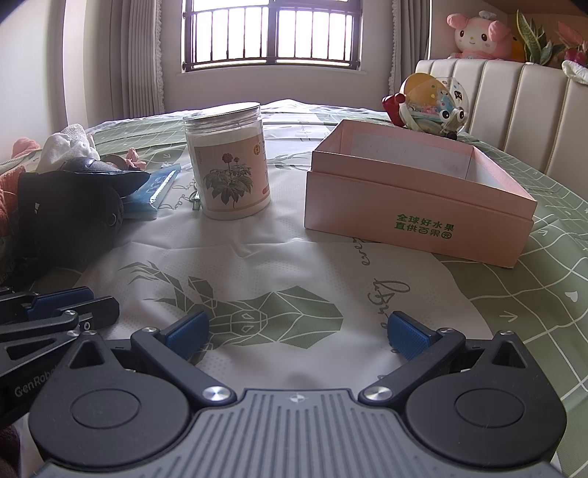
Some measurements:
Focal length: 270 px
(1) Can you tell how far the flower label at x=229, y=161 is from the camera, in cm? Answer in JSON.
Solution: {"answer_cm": 22.1}
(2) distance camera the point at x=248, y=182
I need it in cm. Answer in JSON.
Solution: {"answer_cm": 23.9}
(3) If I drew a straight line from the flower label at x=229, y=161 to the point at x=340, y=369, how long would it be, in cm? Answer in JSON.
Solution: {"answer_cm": 18.3}
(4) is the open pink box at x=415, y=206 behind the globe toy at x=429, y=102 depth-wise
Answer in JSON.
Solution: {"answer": false}
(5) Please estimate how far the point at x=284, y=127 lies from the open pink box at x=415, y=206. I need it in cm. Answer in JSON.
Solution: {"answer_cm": 51.9}
